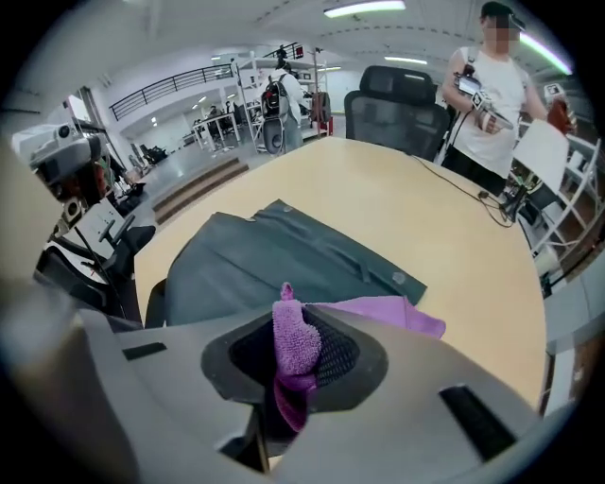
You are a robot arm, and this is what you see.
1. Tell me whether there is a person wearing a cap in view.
Yes, there is.
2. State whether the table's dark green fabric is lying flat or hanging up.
Lying flat
3. At what distance from the camera does the point at (377, 137) appear? Answer in meters. No need to be exact. Reply in plain English.
Its depth is about 0.58 m.
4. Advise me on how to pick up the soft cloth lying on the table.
Pinch an edge and lift gently.
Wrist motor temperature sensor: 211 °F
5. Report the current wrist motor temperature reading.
211 °F
